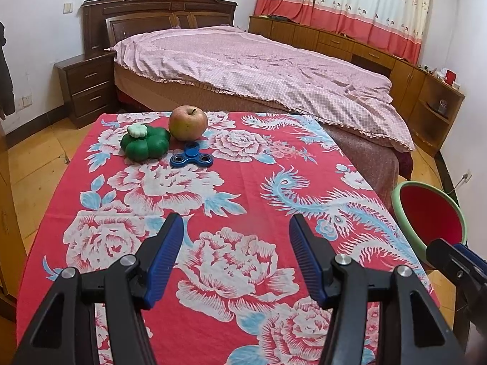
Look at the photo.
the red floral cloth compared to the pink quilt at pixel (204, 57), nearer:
the red floral cloth
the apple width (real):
72 millimeters
